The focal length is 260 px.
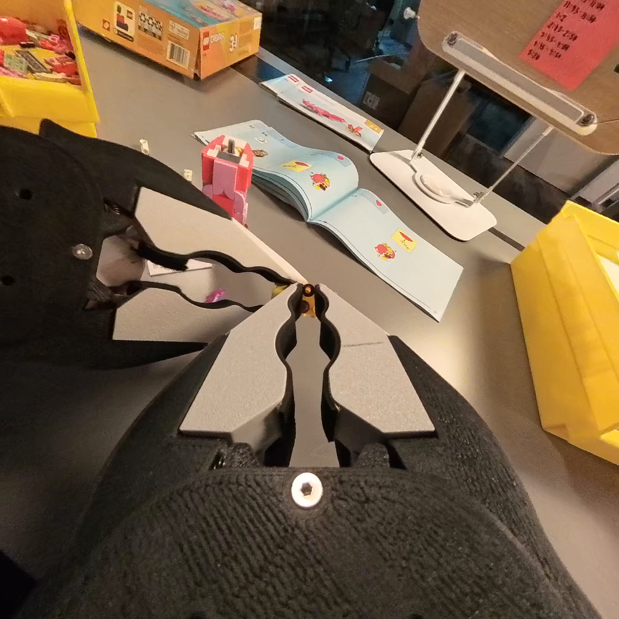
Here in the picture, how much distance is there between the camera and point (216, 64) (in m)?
0.44

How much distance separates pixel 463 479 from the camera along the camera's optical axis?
5.5cm

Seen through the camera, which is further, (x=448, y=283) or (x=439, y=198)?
(x=439, y=198)

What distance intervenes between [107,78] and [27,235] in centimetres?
41.9

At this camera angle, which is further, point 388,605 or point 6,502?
point 6,502

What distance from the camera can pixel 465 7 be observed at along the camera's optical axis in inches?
12.94

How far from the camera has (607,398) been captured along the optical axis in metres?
0.21

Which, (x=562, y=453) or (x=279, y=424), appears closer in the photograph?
(x=279, y=424)

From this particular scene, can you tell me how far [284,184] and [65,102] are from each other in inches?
8.18

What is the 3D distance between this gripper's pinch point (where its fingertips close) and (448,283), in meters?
0.26

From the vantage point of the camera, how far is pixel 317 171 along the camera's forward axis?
1.062 feet

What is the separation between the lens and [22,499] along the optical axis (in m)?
0.13

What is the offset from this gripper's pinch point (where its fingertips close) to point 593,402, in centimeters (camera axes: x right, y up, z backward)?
(23.6, -9.1, -6.3)

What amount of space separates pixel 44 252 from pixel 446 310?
333 millimetres

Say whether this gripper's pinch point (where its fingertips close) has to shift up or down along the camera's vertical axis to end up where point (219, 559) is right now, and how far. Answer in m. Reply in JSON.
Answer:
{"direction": "down", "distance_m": 0.054}

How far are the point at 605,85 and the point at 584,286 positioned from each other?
0.24m

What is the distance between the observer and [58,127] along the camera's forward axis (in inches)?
3.74

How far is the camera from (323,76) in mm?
2783

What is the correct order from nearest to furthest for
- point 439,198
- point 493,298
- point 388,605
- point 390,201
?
point 388,605, point 493,298, point 390,201, point 439,198

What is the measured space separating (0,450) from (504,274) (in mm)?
535

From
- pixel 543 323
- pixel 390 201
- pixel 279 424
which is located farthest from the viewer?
pixel 390 201

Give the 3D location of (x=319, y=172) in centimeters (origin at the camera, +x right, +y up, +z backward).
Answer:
(1.3, 17.2, -32.6)

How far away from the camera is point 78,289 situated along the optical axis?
10.1 centimetres

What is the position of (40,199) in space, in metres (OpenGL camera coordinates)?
(-0.095, 0.039, -0.092)

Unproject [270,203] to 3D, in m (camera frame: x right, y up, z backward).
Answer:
(-0.047, 0.127, -0.312)

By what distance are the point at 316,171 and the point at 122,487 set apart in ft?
1.13

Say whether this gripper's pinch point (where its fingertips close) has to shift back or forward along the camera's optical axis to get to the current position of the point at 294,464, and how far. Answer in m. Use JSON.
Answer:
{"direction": "forward", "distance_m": 0.022}
